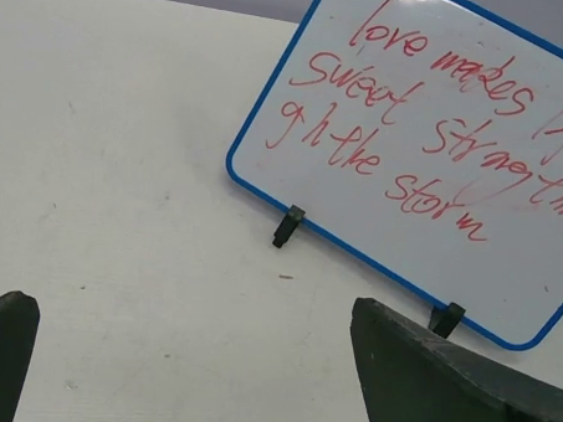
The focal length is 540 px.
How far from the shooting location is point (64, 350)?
1.190 ft

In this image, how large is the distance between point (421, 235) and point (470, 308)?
0.237ft

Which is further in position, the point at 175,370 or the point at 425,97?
the point at 425,97

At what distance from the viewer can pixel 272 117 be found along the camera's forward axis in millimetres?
454

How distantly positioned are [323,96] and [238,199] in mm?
117

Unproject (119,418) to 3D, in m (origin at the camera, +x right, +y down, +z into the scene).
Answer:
(-0.111, 0.143, 0.349)

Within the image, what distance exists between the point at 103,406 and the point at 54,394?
1.38 inches

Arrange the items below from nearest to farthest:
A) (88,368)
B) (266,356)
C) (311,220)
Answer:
(88,368) → (266,356) → (311,220)

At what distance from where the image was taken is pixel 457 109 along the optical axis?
1.433 feet

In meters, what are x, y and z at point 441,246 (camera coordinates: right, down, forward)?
(0.128, 0.029, 0.455)

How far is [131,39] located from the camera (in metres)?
0.566

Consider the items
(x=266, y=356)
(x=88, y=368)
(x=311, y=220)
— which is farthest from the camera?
(x=311, y=220)

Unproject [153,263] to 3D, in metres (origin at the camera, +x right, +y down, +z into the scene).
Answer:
(-0.104, 0.043, 0.425)

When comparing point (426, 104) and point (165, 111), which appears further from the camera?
point (165, 111)

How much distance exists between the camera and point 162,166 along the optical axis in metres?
0.483

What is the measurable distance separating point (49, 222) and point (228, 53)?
28.6 cm

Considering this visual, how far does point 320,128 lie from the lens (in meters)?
0.451

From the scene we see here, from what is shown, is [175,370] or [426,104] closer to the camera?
[175,370]

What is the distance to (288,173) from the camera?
0.459 meters

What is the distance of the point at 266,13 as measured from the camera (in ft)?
2.159

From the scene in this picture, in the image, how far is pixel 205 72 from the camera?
0.571 metres

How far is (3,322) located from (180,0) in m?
0.584

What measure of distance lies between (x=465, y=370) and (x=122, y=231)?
37.5 centimetres
